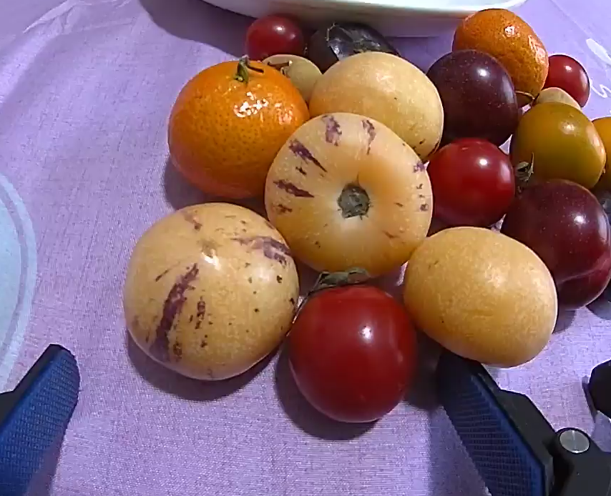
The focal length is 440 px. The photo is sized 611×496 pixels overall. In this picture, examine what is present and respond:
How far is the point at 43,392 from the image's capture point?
85mm

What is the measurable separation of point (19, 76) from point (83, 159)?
0.089 m

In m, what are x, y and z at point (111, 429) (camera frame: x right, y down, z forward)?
(-0.050, 0.049, 0.102)

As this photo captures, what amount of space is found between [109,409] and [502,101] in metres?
0.161

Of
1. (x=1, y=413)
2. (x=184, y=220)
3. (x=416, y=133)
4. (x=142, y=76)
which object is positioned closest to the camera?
(x=1, y=413)

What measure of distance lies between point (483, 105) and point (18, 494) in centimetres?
17.6

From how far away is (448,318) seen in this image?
0.322 feet

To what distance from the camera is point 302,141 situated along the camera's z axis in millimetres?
109

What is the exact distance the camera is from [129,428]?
103mm

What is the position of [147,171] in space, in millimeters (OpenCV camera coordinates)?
(-58, -28, 152)

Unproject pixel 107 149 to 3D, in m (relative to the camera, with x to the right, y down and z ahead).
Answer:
(-0.077, -0.039, 0.157)

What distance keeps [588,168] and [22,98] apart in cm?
24.7

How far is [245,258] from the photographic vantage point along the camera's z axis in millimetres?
94

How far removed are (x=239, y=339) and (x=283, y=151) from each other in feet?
0.162

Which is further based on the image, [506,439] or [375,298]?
[375,298]

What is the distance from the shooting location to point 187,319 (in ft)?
0.292

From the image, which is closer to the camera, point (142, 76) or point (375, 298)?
point (375, 298)

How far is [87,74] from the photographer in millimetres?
185

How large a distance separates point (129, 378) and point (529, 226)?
0.395 ft

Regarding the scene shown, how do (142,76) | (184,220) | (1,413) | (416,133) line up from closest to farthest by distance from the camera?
(1,413) → (184,220) → (416,133) → (142,76)

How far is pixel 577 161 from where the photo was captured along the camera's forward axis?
133 mm

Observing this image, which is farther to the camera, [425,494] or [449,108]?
[449,108]

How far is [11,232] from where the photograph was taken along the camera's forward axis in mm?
131
